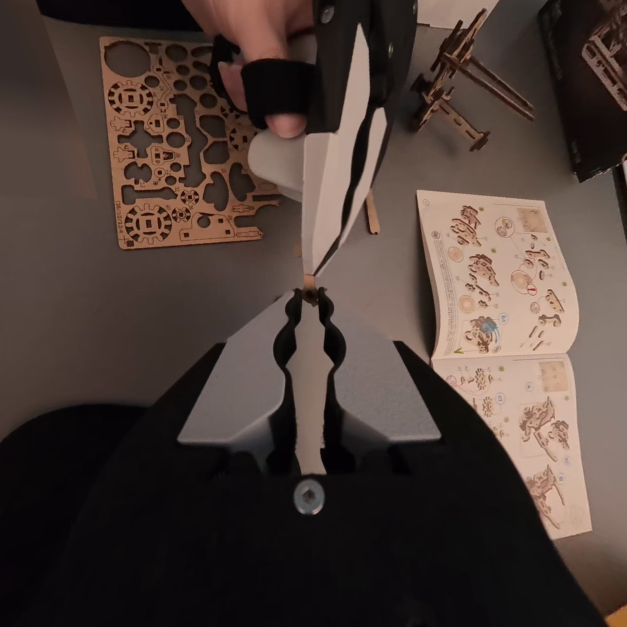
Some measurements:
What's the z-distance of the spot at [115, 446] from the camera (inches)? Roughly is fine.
6 in
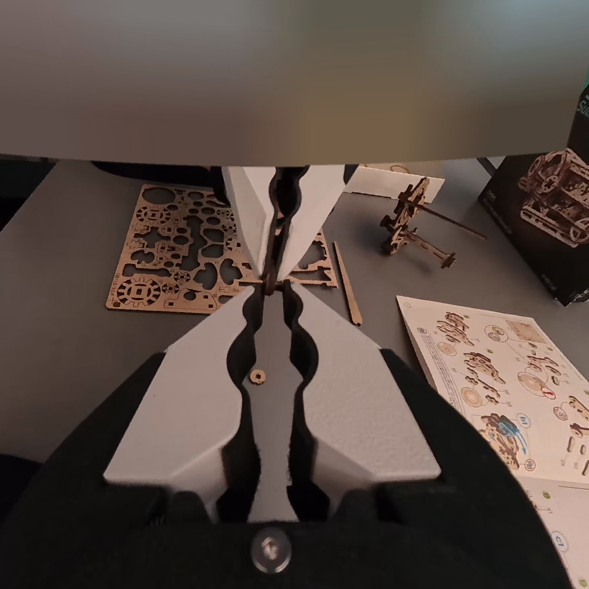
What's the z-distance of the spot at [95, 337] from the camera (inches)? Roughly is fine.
9 in
